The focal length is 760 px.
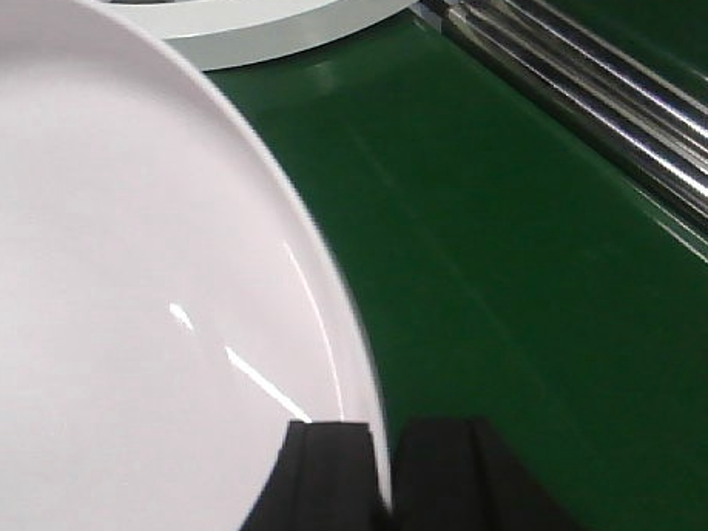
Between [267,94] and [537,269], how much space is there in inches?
9.37

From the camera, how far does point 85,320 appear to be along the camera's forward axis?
17.2 cm

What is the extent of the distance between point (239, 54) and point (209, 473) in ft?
1.45

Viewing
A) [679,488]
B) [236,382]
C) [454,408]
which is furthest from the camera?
[454,408]

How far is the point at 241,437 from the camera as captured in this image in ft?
0.52

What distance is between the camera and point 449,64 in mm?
538

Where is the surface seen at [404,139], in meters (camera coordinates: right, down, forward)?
(0.033, -0.083, 0.503)

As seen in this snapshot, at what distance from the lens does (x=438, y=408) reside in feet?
1.27

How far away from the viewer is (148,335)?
0.549 ft

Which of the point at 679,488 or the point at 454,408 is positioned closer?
the point at 679,488

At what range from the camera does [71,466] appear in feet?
0.56

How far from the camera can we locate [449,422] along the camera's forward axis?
0.11 m

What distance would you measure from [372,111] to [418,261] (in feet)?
0.43

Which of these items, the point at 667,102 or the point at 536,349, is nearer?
the point at 536,349

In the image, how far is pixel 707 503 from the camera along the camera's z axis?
0.34m

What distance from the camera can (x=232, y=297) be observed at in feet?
0.53

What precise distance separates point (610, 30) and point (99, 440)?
480 millimetres

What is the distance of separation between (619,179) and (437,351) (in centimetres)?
15.8

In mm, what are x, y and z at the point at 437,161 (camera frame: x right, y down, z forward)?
(53, -67, 487)

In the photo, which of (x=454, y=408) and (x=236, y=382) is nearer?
(x=236, y=382)

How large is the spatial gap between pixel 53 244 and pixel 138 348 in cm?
3.1

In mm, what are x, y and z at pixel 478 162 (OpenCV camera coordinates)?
(79, -65, 480)

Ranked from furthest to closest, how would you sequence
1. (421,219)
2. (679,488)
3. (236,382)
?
(421,219) > (679,488) > (236,382)
